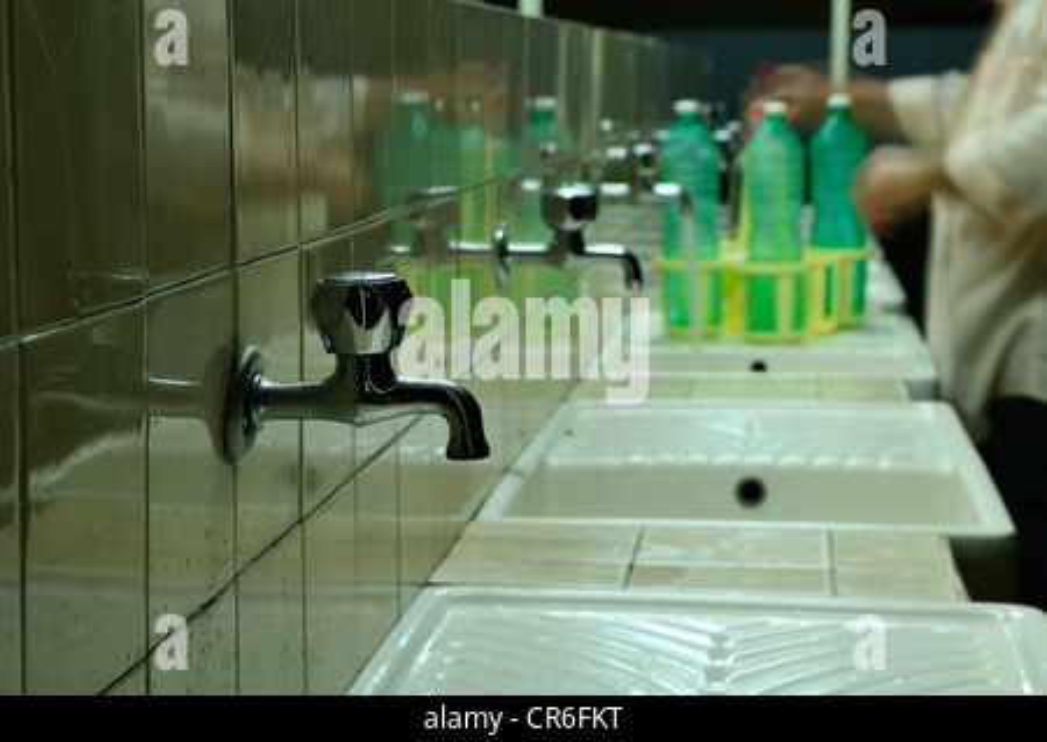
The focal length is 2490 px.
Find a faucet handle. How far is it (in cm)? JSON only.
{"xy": [361, 312], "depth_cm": 145.9}
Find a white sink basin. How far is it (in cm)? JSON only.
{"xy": [768, 475], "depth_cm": 231.2}
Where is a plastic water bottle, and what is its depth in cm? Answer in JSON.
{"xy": [775, 231], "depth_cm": 288.5}
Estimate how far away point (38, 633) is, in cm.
131.4
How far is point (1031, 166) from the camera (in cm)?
282.2
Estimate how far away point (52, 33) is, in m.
1.302
